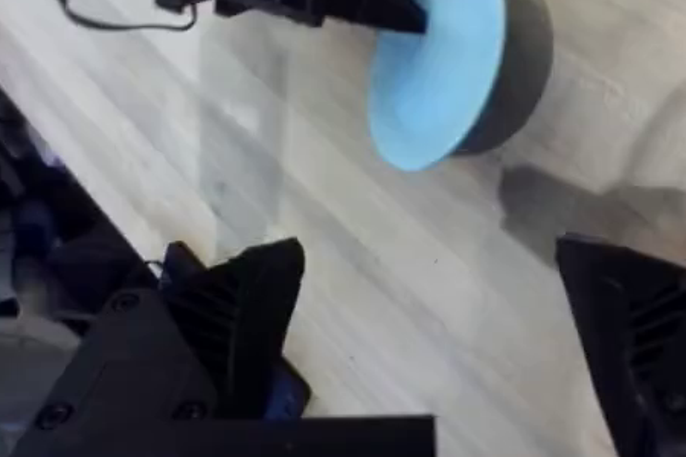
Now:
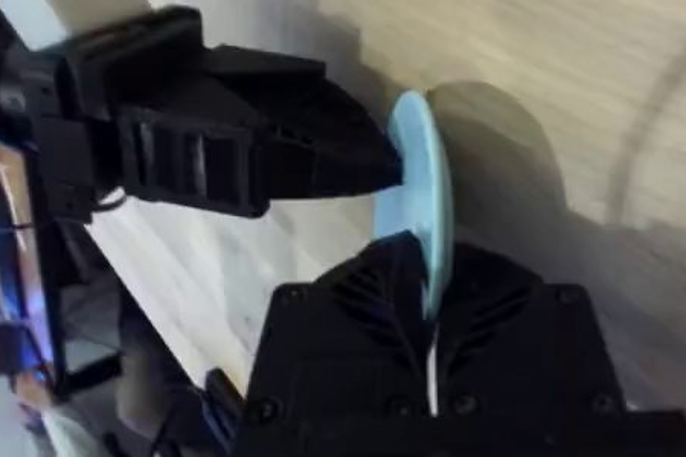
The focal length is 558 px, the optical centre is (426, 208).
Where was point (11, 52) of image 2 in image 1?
out of view
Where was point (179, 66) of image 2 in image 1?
out of view
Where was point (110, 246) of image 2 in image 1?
[59, 135]
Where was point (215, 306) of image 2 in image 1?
[185, 179]
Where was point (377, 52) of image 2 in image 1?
out of view
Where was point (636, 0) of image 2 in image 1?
out of view
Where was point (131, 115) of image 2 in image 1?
out of view
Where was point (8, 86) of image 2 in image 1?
out of view
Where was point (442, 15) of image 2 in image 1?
out of view
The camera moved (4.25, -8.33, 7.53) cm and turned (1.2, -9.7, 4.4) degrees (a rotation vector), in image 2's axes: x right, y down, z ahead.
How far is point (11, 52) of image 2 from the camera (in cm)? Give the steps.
Same point in image 1: out of view, so can't triangulate
Depth by eye ~ 21.9 cm
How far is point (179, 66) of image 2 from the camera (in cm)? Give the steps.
Same point in image 1: out of view, so can't triangulate
Depth by eye ~ 22.9 cm
